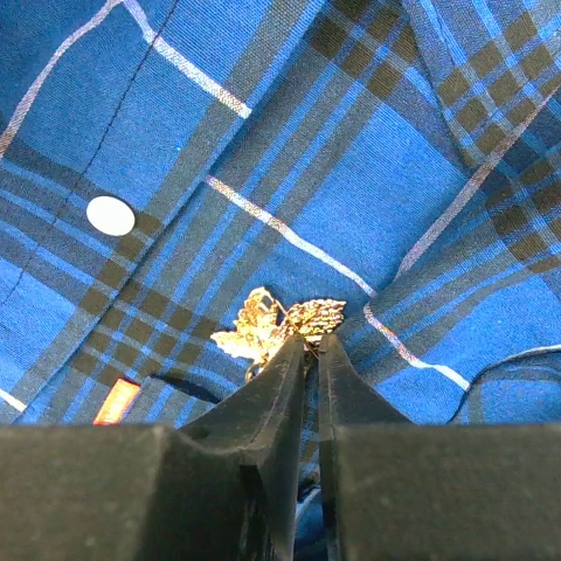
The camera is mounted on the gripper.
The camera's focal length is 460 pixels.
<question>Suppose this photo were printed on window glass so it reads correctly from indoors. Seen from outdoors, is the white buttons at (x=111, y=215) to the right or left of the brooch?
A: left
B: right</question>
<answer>B</answer>
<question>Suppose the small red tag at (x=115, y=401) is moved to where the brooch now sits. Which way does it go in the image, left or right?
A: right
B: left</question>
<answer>A</answer>
